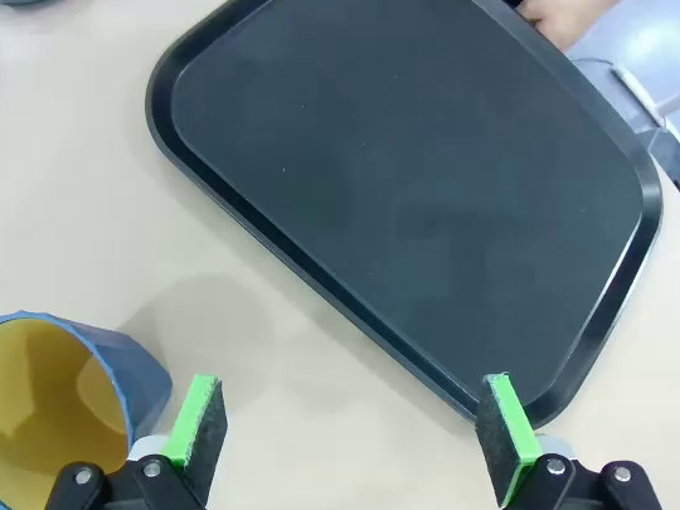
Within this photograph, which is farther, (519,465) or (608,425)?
(608,425)

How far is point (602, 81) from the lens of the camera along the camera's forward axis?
4.589 ft

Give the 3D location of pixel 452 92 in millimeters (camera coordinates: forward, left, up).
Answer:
(295, -77, 113)

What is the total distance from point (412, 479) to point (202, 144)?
24.2 cm

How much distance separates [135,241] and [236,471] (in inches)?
5.78

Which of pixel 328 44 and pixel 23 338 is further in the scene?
pixel 328 44

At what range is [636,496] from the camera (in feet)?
0.240

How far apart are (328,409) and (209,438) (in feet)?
0.483

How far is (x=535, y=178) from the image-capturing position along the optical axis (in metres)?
0.298

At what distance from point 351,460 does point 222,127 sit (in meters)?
0.215

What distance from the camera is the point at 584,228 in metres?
0.301

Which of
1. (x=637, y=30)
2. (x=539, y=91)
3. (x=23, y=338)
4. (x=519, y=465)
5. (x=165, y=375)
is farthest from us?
(x=637, y=30)

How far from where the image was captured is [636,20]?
1.511m

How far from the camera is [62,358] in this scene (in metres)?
0.202

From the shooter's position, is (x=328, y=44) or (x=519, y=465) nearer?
(x=519, y=465)

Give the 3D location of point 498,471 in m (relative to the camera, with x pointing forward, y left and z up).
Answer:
(0.105, -0.041, -0.057)

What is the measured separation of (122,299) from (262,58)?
172 millimetres

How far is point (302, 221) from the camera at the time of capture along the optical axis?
264mm

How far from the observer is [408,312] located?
0.879 feet

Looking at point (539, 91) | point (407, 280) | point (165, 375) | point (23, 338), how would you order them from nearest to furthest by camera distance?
point (23, 338), point (165, 375), point (407, 280), point (539, 91)

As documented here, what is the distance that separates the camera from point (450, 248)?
0.278 meters

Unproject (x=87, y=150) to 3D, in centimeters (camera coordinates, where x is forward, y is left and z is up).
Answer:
(24.9, 15.8, 6.6)

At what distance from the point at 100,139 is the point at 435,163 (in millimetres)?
214
